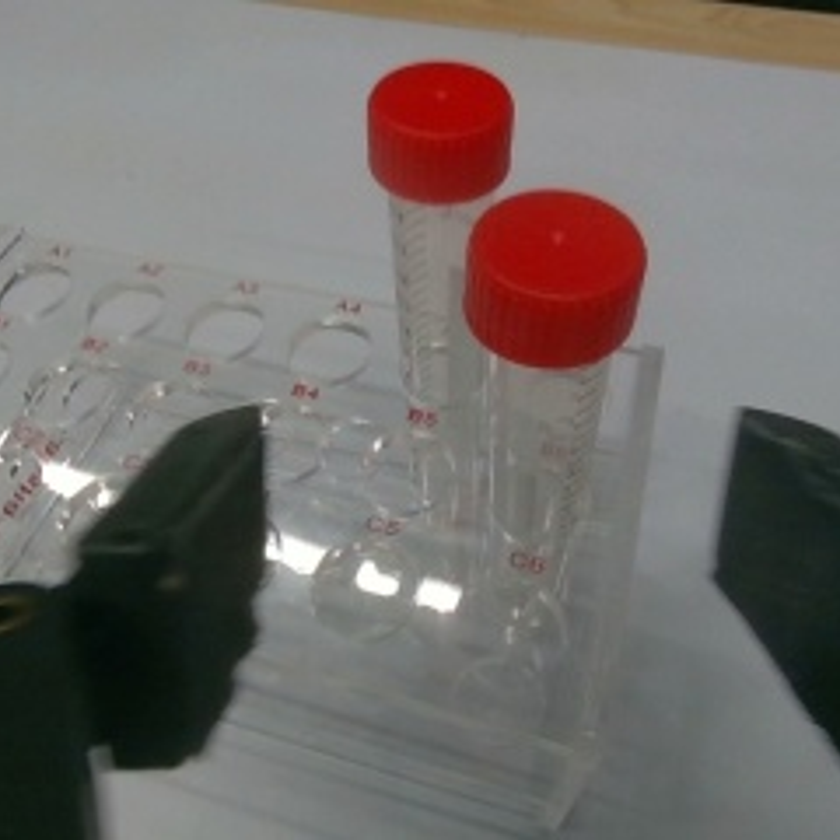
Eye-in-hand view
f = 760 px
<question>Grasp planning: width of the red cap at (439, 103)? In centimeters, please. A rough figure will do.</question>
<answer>Around 2 centimeters across.</answer>
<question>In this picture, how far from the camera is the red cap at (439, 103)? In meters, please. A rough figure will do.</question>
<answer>About 0.10 meters.</answer>
